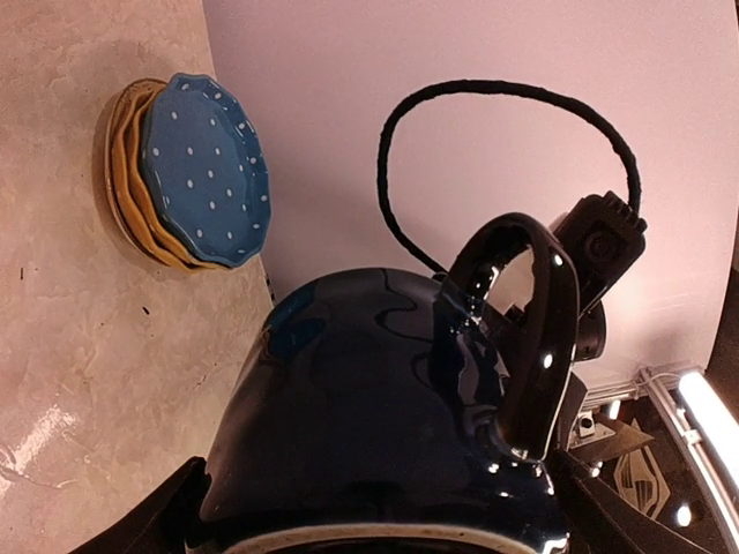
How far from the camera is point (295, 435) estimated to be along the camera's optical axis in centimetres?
6.8

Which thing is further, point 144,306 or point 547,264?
point 144,306

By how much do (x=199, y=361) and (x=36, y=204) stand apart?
0.846 ft

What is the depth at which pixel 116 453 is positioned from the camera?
27.4cm

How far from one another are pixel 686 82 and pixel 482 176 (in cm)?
43.0

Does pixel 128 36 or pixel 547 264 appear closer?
pixel 547 264

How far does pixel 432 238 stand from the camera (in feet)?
2.213

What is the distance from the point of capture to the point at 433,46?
0.542 meters

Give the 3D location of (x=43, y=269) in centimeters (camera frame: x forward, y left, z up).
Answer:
(23.0, 23.9, 0.6)

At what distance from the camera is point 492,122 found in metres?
0.584

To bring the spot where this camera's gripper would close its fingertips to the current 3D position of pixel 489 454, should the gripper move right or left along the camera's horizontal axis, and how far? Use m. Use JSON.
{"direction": "right", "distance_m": 0.019}

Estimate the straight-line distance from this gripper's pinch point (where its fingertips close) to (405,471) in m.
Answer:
0.042

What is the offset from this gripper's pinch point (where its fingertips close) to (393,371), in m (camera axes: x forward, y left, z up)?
(-0.015, -0.003, 0.032)

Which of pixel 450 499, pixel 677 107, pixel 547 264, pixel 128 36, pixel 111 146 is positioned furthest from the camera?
pixel 677 107

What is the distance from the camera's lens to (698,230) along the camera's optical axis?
0.613m

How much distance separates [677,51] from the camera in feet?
1.586

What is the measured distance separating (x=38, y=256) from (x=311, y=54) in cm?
49.2

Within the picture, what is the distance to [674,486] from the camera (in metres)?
2.264

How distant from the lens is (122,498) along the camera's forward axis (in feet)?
0.875

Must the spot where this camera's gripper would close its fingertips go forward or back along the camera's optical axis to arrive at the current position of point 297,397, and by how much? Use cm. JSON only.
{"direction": "back", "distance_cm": 1.8}

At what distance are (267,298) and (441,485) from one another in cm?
61.7

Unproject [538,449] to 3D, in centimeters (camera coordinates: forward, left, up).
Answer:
(6.6, -3.1, -3.1)

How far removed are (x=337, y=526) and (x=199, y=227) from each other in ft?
1.112

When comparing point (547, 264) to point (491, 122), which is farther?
point (491, 122)

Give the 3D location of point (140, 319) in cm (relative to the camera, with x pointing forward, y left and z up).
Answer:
(33.9, 21.6, -3.9)

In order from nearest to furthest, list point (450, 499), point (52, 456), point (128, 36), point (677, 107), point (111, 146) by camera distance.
1. point (450, 499)
2. point (52, 456)
3. point (111, 146)
4. point (128, 36)
5. point (677, 107)

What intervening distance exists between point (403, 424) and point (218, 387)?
45.1 cm
